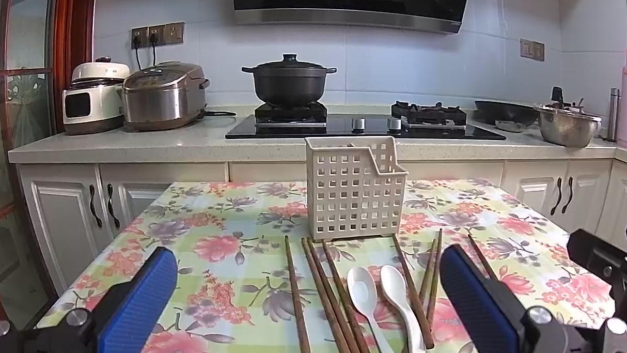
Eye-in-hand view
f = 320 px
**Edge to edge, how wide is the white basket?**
14.8 cm

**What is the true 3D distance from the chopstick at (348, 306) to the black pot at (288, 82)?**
70.7 cm

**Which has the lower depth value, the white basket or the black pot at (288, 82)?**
the white basket

